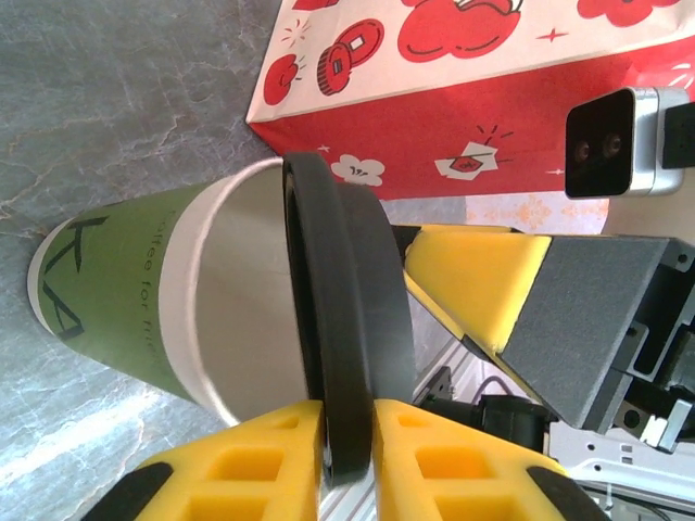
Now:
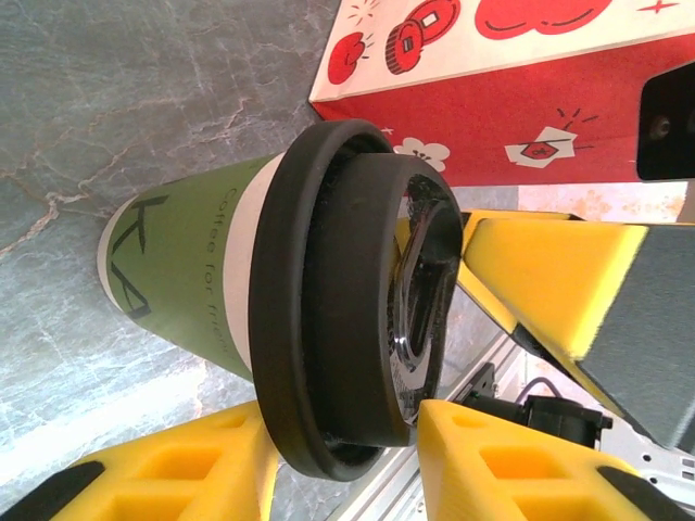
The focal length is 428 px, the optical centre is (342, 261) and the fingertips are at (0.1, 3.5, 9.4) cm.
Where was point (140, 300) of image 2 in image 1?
[73, 319]
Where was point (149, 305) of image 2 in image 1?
[82, 325]
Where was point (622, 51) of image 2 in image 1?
[528, 74]
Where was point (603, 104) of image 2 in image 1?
[516, 121]
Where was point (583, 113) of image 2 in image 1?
[500, 129]
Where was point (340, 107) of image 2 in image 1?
[276, 127]
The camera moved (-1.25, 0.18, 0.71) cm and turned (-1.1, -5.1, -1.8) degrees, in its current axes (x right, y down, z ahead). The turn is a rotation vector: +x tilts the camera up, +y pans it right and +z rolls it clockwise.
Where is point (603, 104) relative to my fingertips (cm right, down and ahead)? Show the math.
Same point in image 1: (516, 121)
Lens distortion: small
With the camera's turn undone = (516, 121) rotated by (1.1, 5.1, 1.8) degrees = (568, 112)
Parallax in x = 568 − 603 = -35 px
Pixels from centre = 568 − 342 = 226 px
Depth = (focal length × move right − pixels from centre × move ahead) / parallax = (428 × (-1.25) − 226 × 0.71) / (-35) = (-535 − 160.46) / (-35) = -695.46 / (-35) = 19.9 cm
Right of the camera ≈ 12.3 cm
Down from the camera ≈ -7.4 cm
Offset = (right, down, depth) − fingertips = (12.3, -7.4, 19.9) − (0.1, 3.5, 9.4) = (12.2, -10.9, 10.5) cm
Between the fingers? no
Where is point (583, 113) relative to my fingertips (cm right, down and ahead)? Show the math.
Same point in image 1: (500, 129)
Lens distortion: small
With the camera's turn undone = (500, 129) rotated by (1.1, 5.1, 1.8) degrees = (550, 121)
Parallax in x = 550 − 583 = -33 px
Pixels from centre = 550 − 342 = 208 px
Depth = (focal length × move right − pixels from centre × move ahead) / parallax = (428 × (-1.25) − 208 × 0.71) / (-33) = (-535 − 147.68) / (-33) = -682.68 / (-33) = 20.7 cm
Right of the camera ≈ 11.8 cm
Down from the camera ≈ -7.2 cm
Offset = (right, down, depth) − fingertips = (11.8, -7.2, 20.7) − (0.1, 3.5, 9.4) = (11.7, -10.7, 11.3) cm
Between the fingers? no
